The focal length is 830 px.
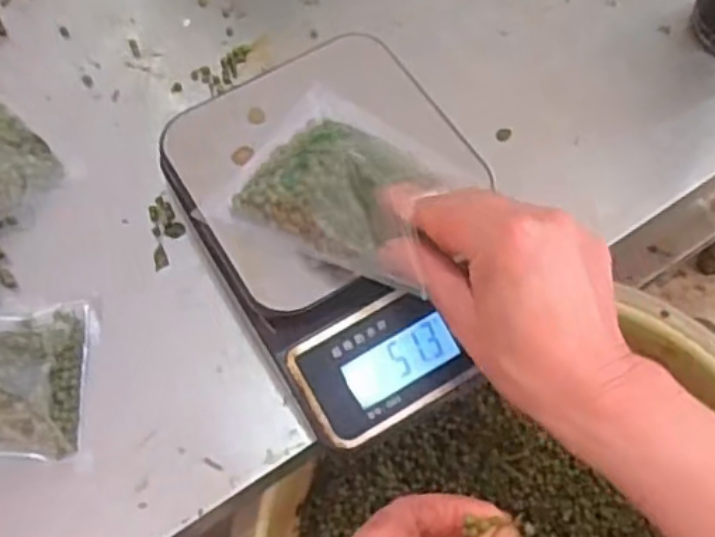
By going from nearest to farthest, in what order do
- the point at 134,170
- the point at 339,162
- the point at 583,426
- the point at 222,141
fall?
the point at 583,426 → the point at 339,162 → the point at 222,141 → the point at 134,170

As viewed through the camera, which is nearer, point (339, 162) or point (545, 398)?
point (545, 398)

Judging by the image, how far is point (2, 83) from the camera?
567 mm

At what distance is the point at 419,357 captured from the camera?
0.439 m

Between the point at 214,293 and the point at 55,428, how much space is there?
11.1cm

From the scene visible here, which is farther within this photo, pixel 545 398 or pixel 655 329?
pixel 655 329

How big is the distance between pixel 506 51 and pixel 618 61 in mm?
74

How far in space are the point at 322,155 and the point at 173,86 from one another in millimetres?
189

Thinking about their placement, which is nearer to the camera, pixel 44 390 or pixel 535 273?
pixel 535 273

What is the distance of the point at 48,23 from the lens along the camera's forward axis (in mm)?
595

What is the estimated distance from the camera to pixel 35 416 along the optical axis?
17.33 inches

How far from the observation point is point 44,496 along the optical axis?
0.433 meters

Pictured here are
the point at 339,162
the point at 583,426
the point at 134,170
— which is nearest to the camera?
the point at 583,426

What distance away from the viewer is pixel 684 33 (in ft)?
1.798

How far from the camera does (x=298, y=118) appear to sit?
47.0 cm

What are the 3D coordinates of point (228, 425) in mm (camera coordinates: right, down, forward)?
(-69, 83, 446)

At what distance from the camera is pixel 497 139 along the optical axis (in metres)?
0.528

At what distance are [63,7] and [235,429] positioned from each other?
345mm

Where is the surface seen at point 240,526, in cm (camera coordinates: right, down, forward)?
(-6.9, 15.2, 49.3)

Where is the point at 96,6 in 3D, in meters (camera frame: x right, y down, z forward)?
(-0.186, -0.186, 0.597)

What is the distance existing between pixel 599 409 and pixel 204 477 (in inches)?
8.14

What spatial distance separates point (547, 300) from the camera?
0.344 meters

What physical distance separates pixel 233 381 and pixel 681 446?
23.6 centimetres
